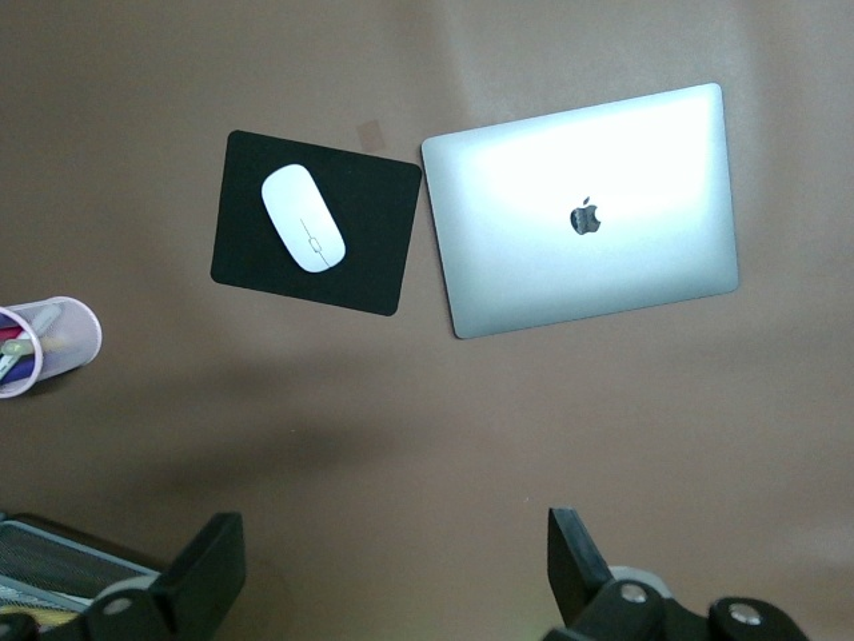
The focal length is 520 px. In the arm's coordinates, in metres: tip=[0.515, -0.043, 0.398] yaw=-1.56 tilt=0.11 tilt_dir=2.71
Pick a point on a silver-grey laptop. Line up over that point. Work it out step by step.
Silver-grey laptop: pixel (594, 210)
Spot straight below the gripper: (439, 315)
Gap right in the image ≈ 0.160 m
Gap up in the image ≈ 0.108 m
Image right, in the arm's axes = (cos(yaw), sin(yaw)) = (cos(-1.56), sin(-1.56)) = (0.011, -1.000)
Image up, in the arm's axes = (-sin(yaw), cos(yaw)) = (1.000, 0.011)
Move = gap right · image right + gap up · image up = 0.160 · (0.011, -1.000) + 0.108 · (1.000, 0.011) = (0.110, -0.159) m
Goal = tip + move = (0.515, -0.043) + (0.110, -0.159) = (0.625, -0.202) m
Length of the move = √(0.110² + (-0.159)²) = 0.193 m
Lined up to begin with (within 0.02 m)? 0.193 ≥ 0.02, so no
